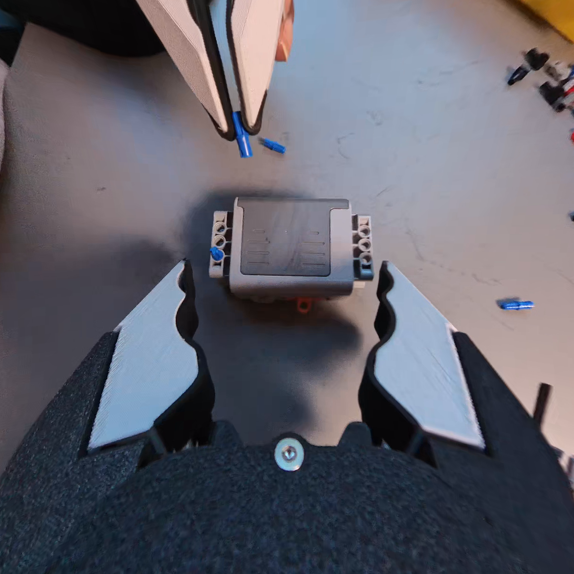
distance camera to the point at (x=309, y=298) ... 15.8 centimeters
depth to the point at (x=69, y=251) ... 16.9 centimeters
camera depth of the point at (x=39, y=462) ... 5.4 centimeters
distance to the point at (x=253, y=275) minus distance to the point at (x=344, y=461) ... 8.3 centimeters
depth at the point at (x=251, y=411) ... 14.8 centimeters
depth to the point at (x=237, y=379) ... 15.2 centimeters
